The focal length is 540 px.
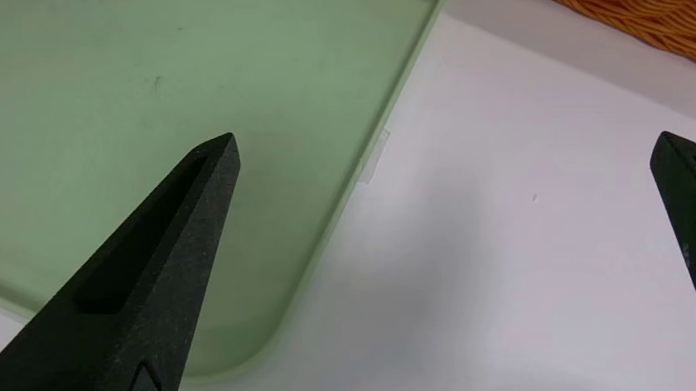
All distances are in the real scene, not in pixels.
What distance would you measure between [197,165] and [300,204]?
0.141m

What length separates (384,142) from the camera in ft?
0.863

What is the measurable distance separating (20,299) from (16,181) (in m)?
0.052

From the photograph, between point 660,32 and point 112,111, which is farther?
point 660,32

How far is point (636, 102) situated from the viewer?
0.932 ft

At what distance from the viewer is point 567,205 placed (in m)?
0.256

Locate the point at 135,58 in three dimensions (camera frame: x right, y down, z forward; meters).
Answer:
(-0.103, -0.067, 0.269)

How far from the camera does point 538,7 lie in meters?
0.305

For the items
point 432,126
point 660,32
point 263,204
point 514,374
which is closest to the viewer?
point 514,374

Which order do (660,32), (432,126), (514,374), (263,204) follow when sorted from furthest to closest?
(660,32), (432,126), (263,204), (514,374)

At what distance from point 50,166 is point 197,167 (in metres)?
0.172

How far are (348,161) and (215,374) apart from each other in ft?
0.352

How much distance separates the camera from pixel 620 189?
26.1cm

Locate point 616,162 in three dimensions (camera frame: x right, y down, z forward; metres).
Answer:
(0.140, -0.017, 0.267)

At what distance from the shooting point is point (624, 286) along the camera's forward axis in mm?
242

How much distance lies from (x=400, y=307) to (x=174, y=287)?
158mm

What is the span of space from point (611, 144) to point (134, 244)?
25.5 cm

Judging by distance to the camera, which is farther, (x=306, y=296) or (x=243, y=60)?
(x=243, y=60)

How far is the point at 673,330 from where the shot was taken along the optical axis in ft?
0.771

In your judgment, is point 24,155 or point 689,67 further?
point 689,67

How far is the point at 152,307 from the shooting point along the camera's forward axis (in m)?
0.077

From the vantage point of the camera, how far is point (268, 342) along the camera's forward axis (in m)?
0.223

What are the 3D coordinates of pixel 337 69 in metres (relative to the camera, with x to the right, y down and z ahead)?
(-0.005, -0.064, 0.275)
